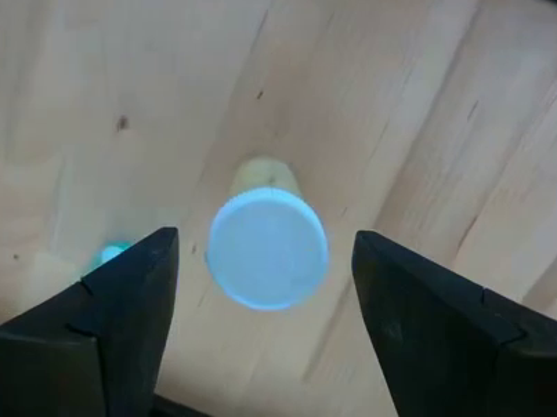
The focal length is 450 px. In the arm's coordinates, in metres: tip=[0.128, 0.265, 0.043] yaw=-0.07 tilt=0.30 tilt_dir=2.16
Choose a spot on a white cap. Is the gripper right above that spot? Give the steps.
White cap: at (268, 245)
Spot straight below the gripper: (268, 251)
Gap right in the image ≈ 0.002 m
Gap up in the image ≈ 0.007 m
Image right, in the arm's axes = (cos(yaw), sin(yaw)) = (cos(-0.07), sin(-0.07)) = (0.998, -0.070)
Image up, in the arm's axes = (-sin(yaw), cos(yaw)) = (0.070, 0.998)
Move = gap right · image right + gap up · image up = 0.002 · (0.998, -0.070) + 0.007 · (0.070, 0.998) = (0.002, 0.007) m
New position = tip + move = (0.128, 0.265) + (0.002, 0.007) = (0.130, 0.272) m
Length of the move = √(0.002² + 0.007²) = 0.007 m
Lined up (within 0.02 m)? 0.007 < 0.02, so yes
